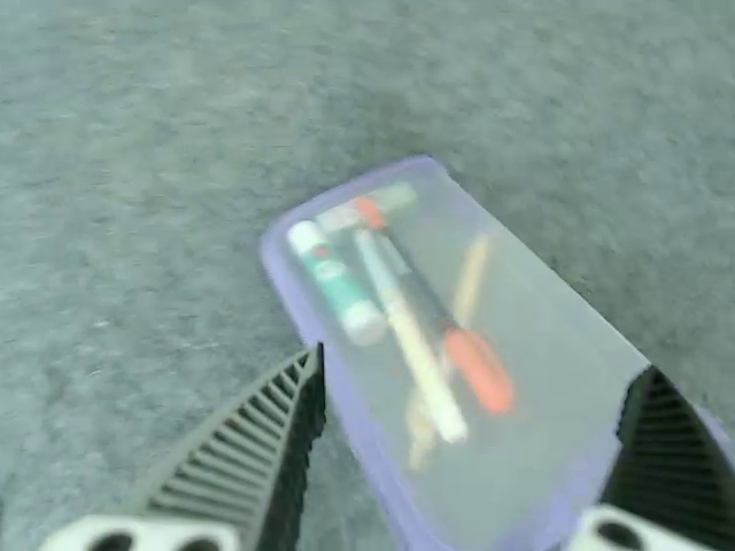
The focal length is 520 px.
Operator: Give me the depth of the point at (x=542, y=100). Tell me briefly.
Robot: It's 37.1 centimeters away.
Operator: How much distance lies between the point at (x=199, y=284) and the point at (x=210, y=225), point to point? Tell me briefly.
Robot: Around 3.6 centimeters.
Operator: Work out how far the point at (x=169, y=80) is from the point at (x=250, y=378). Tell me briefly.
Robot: Just about 19.0 centimeters.
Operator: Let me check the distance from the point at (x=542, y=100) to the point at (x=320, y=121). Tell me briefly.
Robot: Roughly 16.1 centimeters.
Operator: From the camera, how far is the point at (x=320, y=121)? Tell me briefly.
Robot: The point at (x=320, y=121) sits about 33.8 centimeters away.
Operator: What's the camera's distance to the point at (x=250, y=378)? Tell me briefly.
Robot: Depth: 30.1 centimeters.
